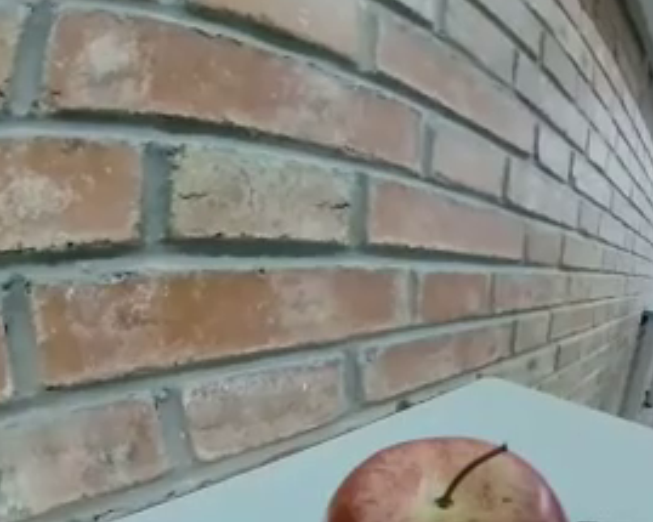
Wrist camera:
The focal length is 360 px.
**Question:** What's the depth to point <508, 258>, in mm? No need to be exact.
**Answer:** Roughly 363 millimeters.

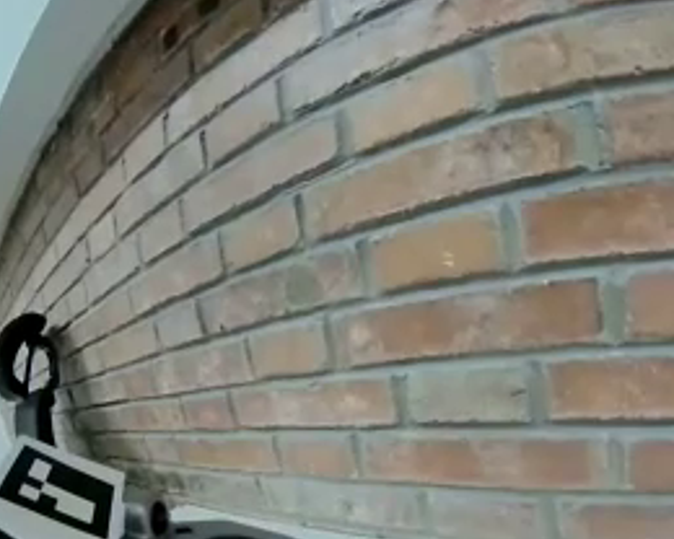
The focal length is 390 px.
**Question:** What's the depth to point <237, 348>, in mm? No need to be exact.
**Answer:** Roughly 448 millimeters.

